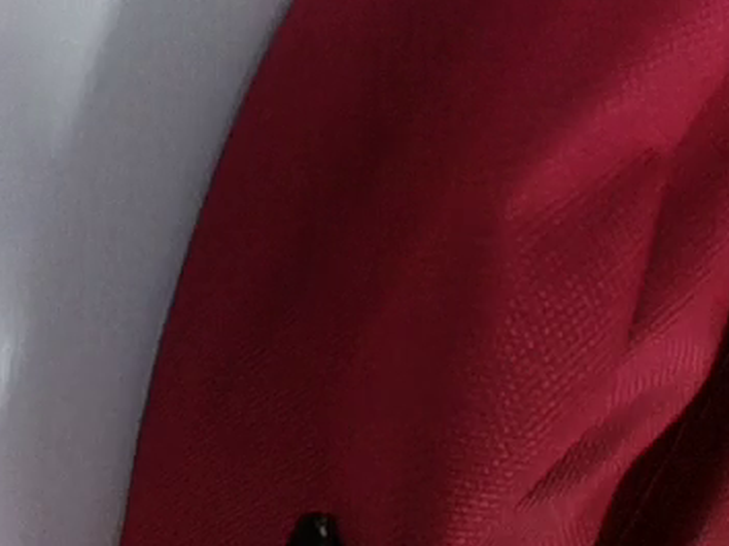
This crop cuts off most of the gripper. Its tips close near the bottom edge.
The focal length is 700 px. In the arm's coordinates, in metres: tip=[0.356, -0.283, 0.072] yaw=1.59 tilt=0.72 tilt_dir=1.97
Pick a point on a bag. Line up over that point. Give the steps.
Bag: at (589, 345)
Where the gripper would land: (171, 370)
Error right in the picture ≈ 0.019 m
Error up in the picture ≈ 0.033 m
Picture right, in the arm's axes = (cos(yaw), sin(yaw)) = (cos(1.59), sin(1.59)) = (-0.019, 1.000)
Picture up, in the arm's axes = (-sin(yaw), cos(yaw)) = (-1.000, -0.019)
Move = error right × picture right + error up × picture up = 0.019 × (-0.019, 1.000) + 0.033 × (-1.000, -0.019) = (-0.033, 0.018) m
Target = tip + move = (0.356, -0.283) + (-0.033, 0.018) = (0.323, -0.265) m
Length of the move = √((-0.033)² + 0.018²) = 0.038 m
Lined up to begin with (within 0.02 m)? 0.038 ≥ 0.02, so no
